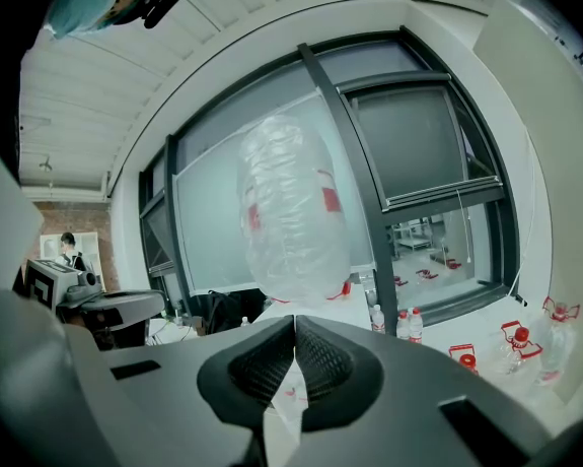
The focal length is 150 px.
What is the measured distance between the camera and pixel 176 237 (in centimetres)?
138.9

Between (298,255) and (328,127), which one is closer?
(298,255)

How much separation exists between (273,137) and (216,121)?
1.486 metres

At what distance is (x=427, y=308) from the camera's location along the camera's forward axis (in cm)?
73.8

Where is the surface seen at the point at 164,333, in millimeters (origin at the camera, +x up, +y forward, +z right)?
(-1122, 1251, -1449)

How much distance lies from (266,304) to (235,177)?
3.587 ft

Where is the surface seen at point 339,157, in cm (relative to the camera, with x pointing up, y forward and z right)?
(46.3, 86.2, 28.9)

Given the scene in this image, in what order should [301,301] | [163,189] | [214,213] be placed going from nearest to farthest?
[301,301] → [214,213] → [163,189]

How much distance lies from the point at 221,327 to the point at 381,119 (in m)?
1.838

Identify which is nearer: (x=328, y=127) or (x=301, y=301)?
(x=301, y=301)

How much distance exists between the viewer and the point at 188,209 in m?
1.366

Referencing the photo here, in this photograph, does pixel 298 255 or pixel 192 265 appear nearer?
pixel 298 255

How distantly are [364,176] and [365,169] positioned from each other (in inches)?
1.56

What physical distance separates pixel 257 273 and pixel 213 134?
156.9 cm

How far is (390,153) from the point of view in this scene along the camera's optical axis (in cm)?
75.7

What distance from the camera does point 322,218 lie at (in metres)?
0.318

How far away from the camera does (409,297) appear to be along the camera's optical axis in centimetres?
95.4

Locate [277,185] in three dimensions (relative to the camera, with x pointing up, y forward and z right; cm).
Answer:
(10.3, 32.0, -3.0)

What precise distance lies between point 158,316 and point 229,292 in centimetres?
139.7

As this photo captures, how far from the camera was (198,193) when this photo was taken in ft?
4.276

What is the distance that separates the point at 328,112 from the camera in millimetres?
873

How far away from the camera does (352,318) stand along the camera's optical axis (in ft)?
0.966

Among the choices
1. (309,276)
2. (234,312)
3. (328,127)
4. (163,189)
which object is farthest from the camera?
(163,189)
